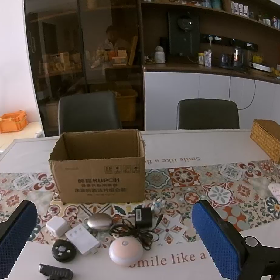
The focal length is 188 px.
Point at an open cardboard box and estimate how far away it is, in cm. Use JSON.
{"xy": [101, 172], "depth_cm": 44.5}
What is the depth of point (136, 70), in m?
1.315
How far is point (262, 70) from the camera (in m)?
1.190
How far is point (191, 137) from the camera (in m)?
0.801
